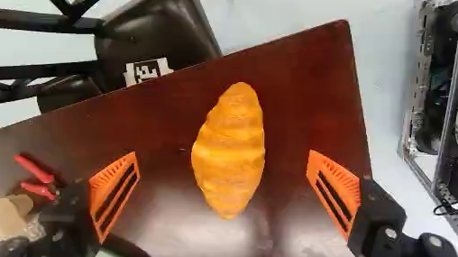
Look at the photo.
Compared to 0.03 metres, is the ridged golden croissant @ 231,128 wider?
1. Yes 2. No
1
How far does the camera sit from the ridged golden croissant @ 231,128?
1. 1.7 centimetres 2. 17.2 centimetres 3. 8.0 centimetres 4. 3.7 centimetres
2
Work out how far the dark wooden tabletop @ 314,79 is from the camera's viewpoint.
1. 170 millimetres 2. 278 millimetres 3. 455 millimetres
1
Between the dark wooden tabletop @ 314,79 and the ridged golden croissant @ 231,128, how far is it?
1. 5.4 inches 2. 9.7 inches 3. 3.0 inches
3
